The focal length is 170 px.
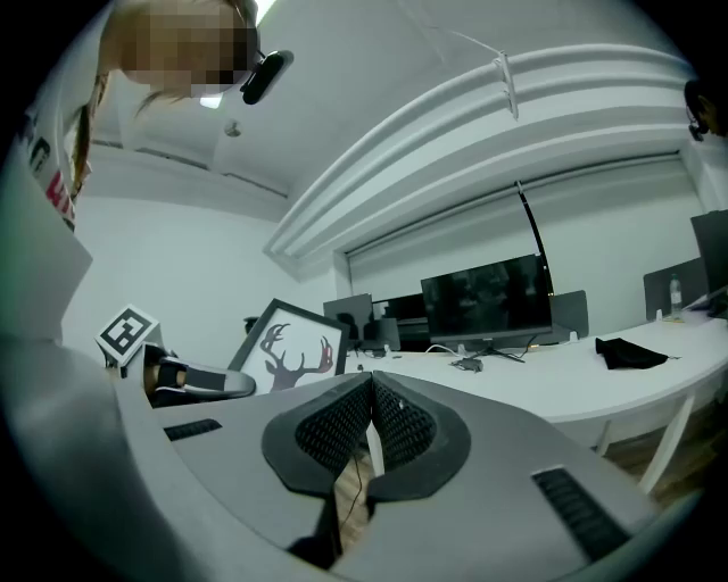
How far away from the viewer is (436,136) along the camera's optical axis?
75.5 centimetres

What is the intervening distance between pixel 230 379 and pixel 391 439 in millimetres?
171

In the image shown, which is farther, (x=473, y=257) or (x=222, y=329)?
(x=222, y=329)

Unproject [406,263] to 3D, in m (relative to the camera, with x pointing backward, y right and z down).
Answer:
(-1.457, 0.308, -0.235)

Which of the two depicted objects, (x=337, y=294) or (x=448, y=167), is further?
(x=337, y=294)

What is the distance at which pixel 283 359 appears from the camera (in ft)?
0.709

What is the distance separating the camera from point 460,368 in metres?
0.695

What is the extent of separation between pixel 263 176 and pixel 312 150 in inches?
37.30

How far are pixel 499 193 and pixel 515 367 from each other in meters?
1.098

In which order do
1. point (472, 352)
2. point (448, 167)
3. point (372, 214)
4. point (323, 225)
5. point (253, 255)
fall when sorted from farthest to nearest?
1. point (253, 255)
2. point (323, 225)
3. point (372, 214)
4. point (448, 167)
5. point (472, 352)

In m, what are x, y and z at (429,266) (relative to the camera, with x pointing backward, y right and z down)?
(-1.324, 0.466, -0.190)

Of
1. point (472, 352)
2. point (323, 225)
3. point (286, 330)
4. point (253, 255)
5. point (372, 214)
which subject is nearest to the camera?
point (286, 330)

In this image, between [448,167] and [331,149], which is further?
[331,149]

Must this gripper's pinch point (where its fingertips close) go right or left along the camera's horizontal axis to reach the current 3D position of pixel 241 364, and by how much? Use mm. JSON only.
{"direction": "left", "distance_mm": 157}

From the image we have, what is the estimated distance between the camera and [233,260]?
5.582 feet

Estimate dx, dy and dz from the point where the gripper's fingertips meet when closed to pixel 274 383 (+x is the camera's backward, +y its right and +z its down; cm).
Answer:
(-8.0, -11.6, 6.7)

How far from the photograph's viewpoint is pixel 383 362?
1.016m

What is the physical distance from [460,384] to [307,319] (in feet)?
1.987

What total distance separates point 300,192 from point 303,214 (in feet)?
1.830

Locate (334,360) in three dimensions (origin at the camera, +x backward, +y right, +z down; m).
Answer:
(-0.253, -0.056, 0.110)

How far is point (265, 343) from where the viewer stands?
8.58 inches

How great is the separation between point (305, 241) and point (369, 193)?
1033mm

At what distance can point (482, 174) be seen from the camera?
2.792ft

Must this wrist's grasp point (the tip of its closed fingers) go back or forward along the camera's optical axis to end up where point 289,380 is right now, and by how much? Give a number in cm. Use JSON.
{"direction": "forward", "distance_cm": 9.3}

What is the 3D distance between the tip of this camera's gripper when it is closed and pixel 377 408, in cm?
2.6

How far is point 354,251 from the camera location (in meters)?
1.835

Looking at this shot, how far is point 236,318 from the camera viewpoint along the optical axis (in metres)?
1.612
